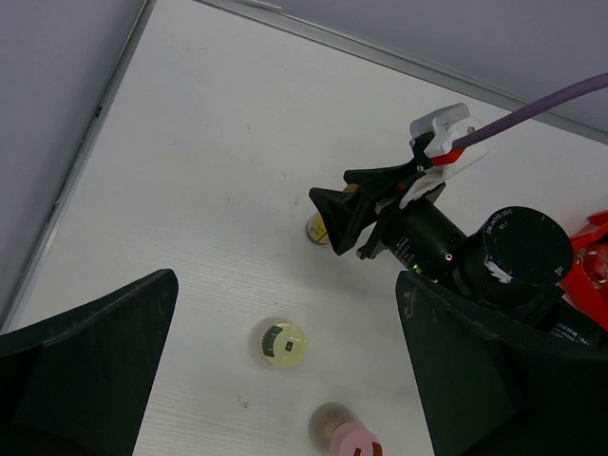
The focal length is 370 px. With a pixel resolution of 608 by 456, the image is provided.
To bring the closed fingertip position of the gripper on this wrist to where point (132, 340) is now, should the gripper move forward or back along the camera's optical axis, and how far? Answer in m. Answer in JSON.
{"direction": "back", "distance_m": 0.038}

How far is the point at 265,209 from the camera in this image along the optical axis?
0.525 m

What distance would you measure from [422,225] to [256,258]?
0.257m

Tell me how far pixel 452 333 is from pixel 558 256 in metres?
0.188

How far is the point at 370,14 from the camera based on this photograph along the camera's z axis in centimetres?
58.4

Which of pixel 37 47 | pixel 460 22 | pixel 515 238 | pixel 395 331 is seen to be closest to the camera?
pixel 515 238

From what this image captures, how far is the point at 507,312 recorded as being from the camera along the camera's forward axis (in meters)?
0.259

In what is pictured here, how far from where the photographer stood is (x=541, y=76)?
61.6 centimetres

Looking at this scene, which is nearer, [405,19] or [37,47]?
[37,47]

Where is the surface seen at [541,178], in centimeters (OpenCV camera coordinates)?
(41.6, -9.6, 63.2)

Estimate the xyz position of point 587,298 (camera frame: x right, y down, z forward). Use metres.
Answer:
(0.432, 0.098, 0.552)

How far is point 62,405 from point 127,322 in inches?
1.22

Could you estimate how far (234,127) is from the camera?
0.547 meters

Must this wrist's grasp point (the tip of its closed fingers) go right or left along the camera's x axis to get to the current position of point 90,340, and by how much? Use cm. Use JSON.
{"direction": "left", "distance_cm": 4.6}

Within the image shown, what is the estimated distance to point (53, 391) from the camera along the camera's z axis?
0.076 meters

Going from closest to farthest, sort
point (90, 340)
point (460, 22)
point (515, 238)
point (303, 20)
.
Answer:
point (90, 340), point (515, 238), point (460, 22), point (303, 20)

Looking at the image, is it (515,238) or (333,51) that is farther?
(333,51)

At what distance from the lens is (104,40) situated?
0.530m

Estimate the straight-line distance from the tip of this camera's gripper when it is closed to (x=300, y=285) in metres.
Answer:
0.363

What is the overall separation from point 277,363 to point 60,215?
34.5cm

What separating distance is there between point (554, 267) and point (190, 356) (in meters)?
0.397

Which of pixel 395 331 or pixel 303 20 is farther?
pixel 303 20

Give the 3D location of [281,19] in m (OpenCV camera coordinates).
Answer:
(-0.031, -0.353, 0.607)

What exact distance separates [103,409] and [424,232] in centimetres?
26.6

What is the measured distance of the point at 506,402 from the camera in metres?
0.071

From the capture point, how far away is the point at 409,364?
1.672ft

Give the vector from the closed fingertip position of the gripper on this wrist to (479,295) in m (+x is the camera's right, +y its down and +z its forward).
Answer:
(0.132, 0.027, 0.111)
